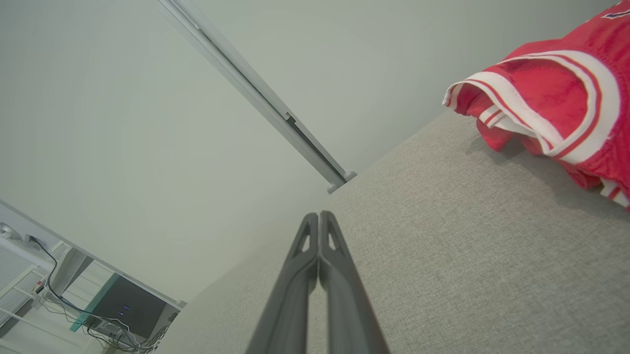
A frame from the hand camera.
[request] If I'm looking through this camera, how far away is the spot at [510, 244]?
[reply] 0.181 m
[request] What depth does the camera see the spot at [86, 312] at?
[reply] 1.722 m
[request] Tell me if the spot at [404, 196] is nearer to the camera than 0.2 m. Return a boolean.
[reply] false
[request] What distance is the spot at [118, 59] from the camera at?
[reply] 0.632 m
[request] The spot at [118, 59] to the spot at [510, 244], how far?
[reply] 0.900 m
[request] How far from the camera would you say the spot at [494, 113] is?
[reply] 0.215 m
